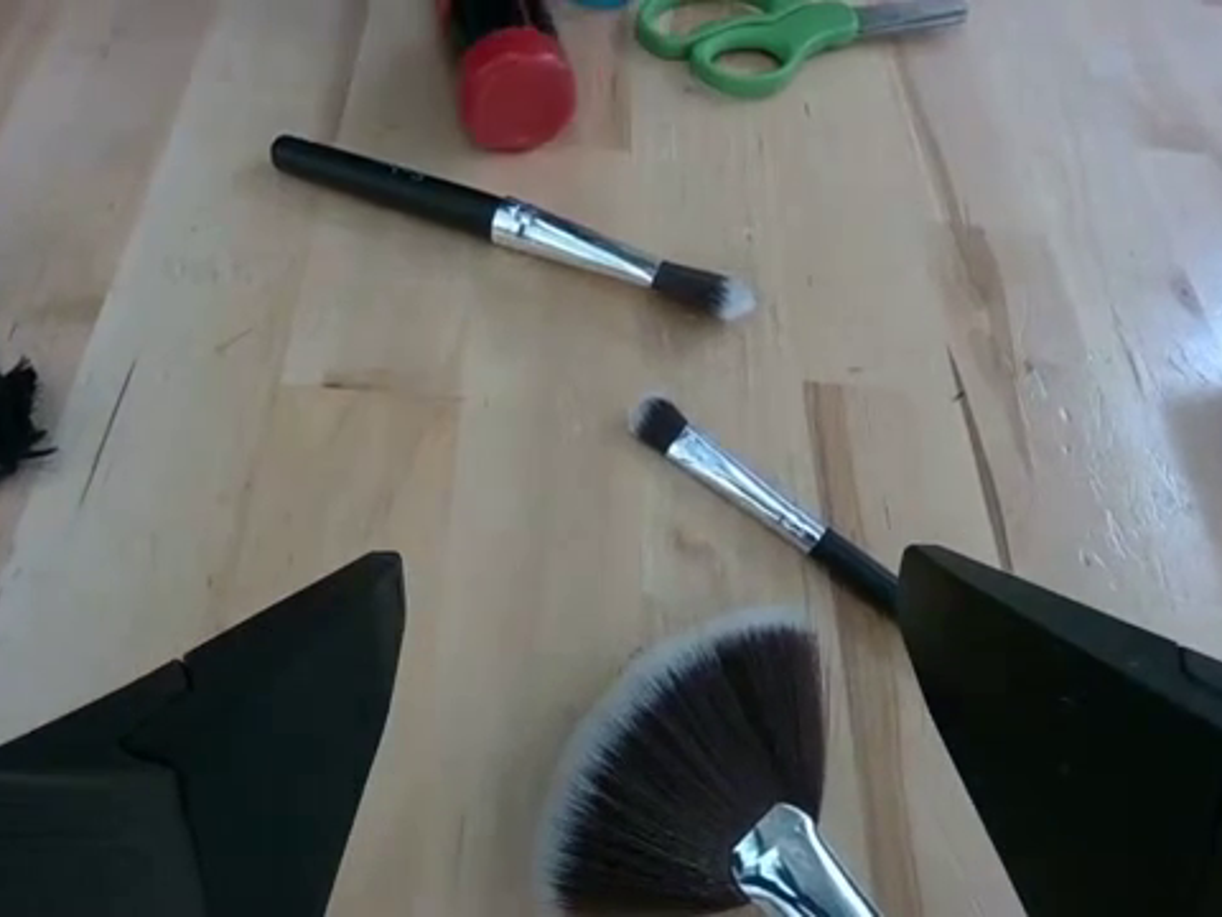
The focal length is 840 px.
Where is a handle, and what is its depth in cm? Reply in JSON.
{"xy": [375, 179], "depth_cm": 22.4}
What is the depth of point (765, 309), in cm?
22.9
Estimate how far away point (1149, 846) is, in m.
0.067
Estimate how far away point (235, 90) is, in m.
0.246
